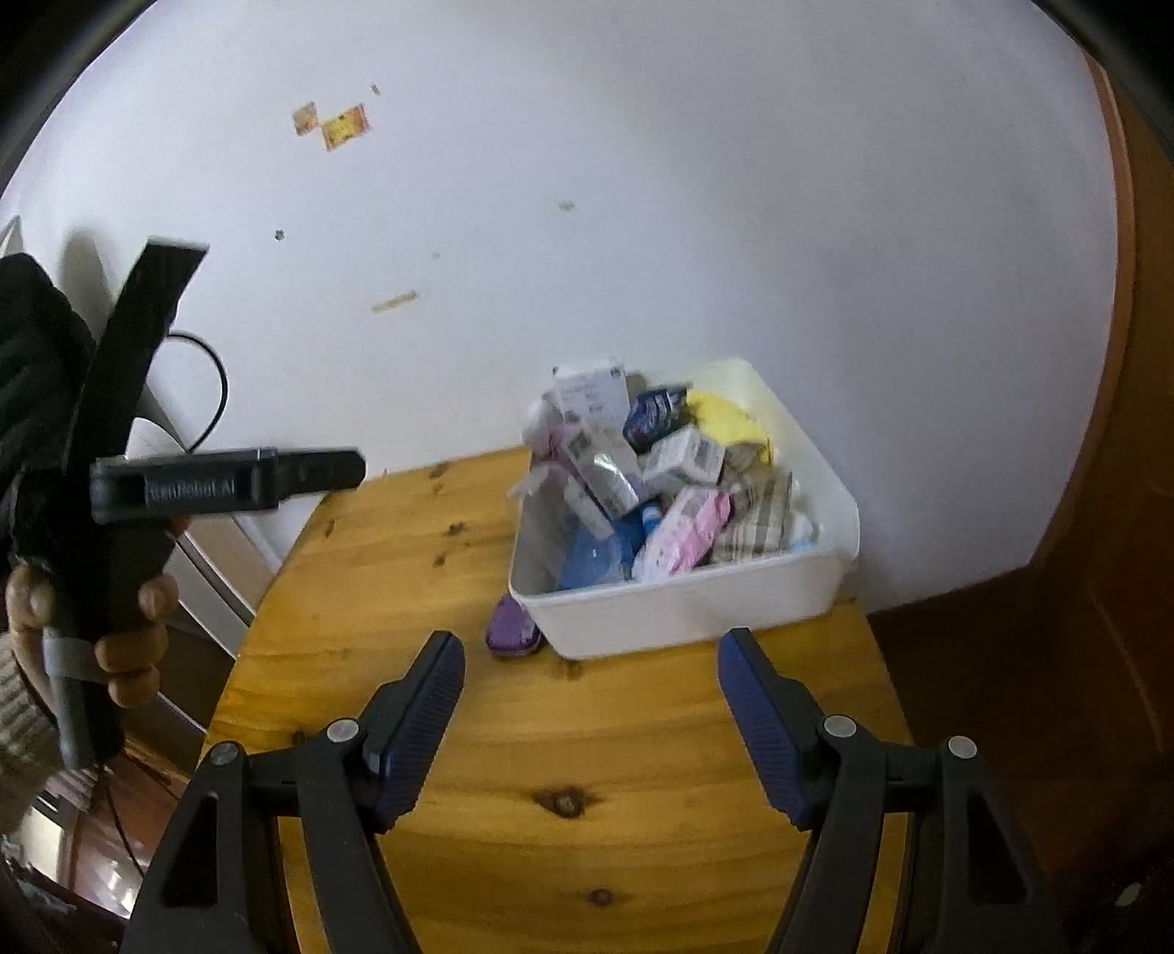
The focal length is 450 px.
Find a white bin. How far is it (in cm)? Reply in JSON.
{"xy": [617, 617], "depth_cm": 30.6}
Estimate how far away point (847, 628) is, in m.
0.304
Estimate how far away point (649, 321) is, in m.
0.507
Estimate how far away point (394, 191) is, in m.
0.398
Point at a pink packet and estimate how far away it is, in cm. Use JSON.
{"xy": [674, 548], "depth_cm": 31.0}
